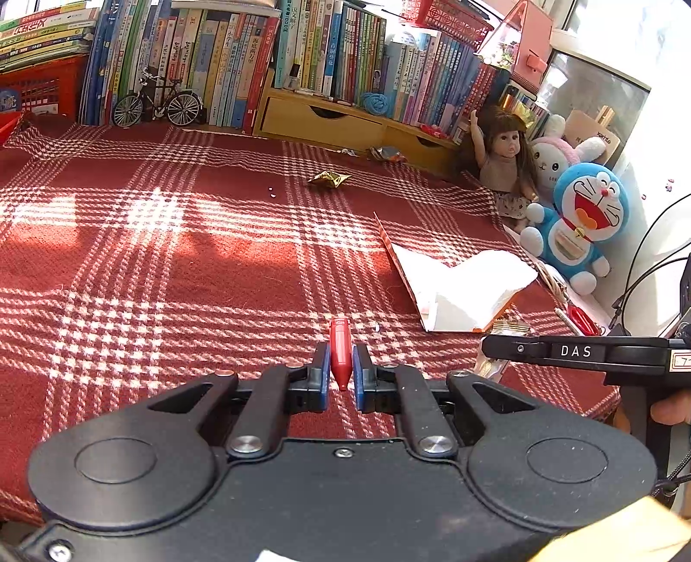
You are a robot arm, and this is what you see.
[request] How far is the model bicycle at pixel 157,103 located from the gold foil wrapper at pixel 328,178?
Options: 1041 mm | 625 mm | 376 mm | 1732 mm
[reply] 376 mm
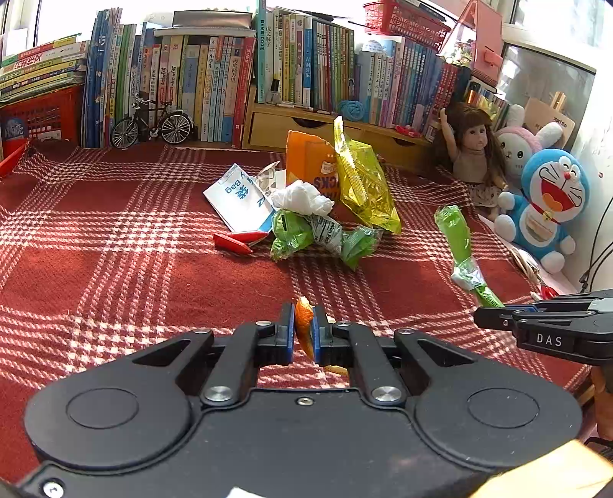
[request] How far is the model bicycle at pixel 151,123 located from the orange peel at pixel 305,330?
Options: 966 mm | 320 mm | 556 mm | 1677 mm
[reply] 556 mm
